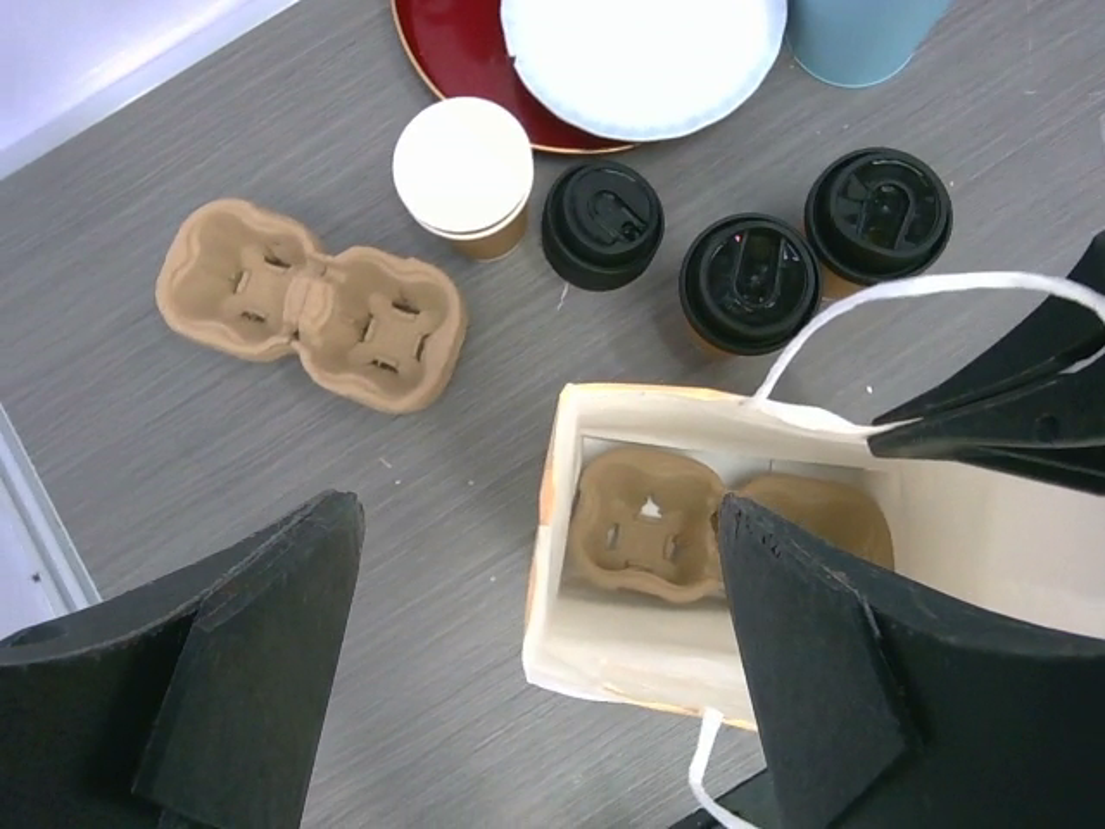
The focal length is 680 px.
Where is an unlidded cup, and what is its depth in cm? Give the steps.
Pixel: (463, 170)
Endpoints: (451, 244), (473, 97)
Size in the image = √((473 − 451)² + (244 − 97)²) = 149 px
True size ≈ 9.3 cm
Distance from the camera = focal length × true size ÷ size in the image = 680 × 9.3 ÷ 149 = 42.4 cm
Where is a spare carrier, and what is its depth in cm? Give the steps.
Pixel: (311, 308)
Endpoints: (166, 257), (457, 355)
Size in the image = √((457 − 166)² + (355 − 257)²) = 307 px
True size ≈ 21.8 cm
Distance from the camera = focal length × true size ÷ size in the image = 680 × 21.8 ÷ 307 = 48.3 cm
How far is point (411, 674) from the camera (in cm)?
50.0
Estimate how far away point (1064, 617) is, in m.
0.293
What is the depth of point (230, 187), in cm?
54.1
